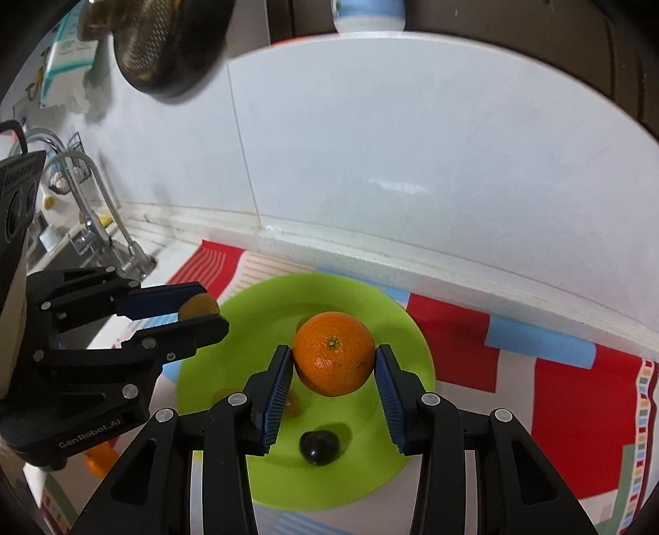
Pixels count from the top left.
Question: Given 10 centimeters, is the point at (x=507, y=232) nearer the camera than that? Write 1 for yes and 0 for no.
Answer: 0

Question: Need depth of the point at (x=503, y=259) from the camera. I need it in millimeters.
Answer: 192 millimeters

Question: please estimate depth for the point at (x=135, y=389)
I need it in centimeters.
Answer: 6.8 centimeters

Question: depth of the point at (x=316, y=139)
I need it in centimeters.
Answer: 19.0 centimeters

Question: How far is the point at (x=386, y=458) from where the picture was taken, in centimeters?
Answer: 14.1 centimeters

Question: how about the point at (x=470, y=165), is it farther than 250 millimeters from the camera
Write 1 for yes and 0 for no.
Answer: 0

